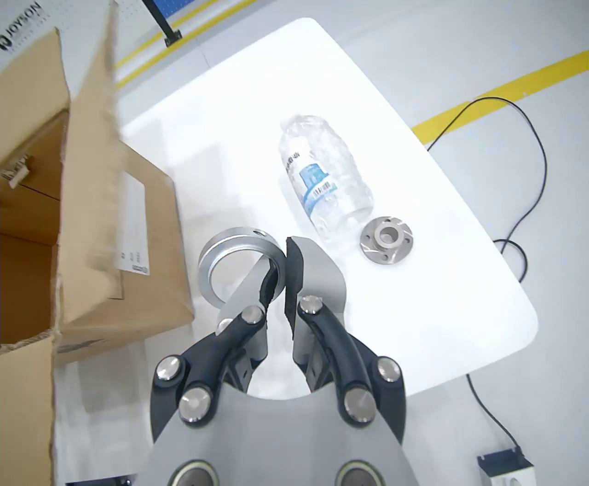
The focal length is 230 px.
Would a 40 millimetres slot accommodate the small metal flange widthwise? Answer in JSON.
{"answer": false}
Tell me the distance between the camera and the small metal flange. In millimeters, please. Answer in JSON.
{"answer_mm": 249}
